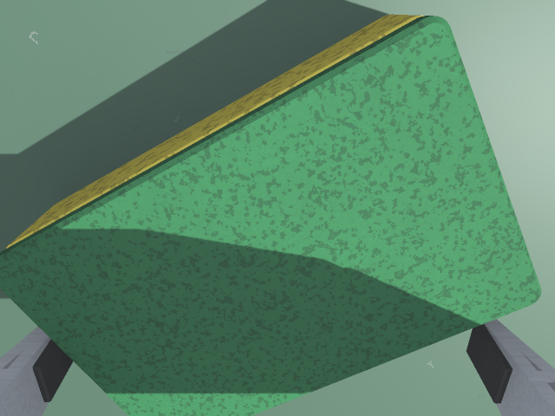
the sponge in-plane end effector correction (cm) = 0.3 right; 3.5 up
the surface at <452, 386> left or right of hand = right
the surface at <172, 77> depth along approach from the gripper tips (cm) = 2.3
